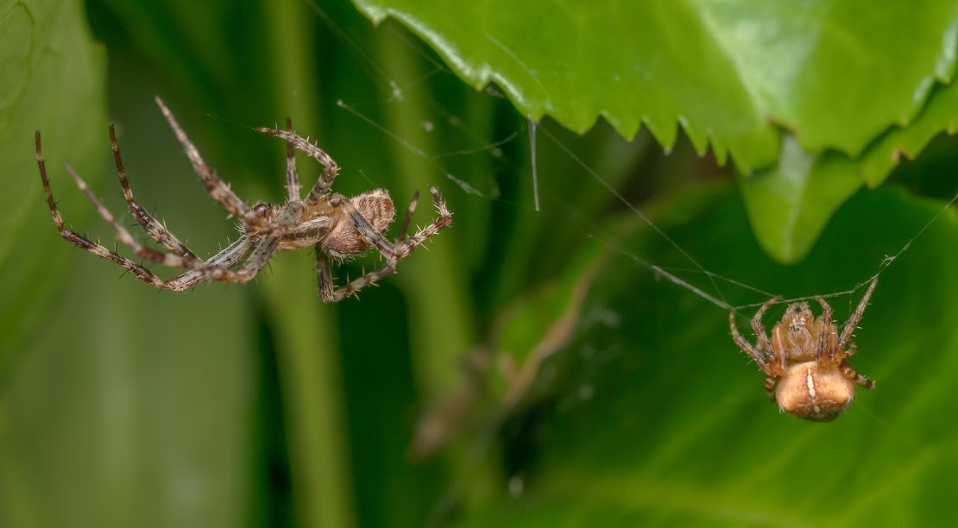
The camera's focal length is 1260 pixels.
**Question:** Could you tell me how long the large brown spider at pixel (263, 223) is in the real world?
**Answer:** I'd guess 2.5 cm.

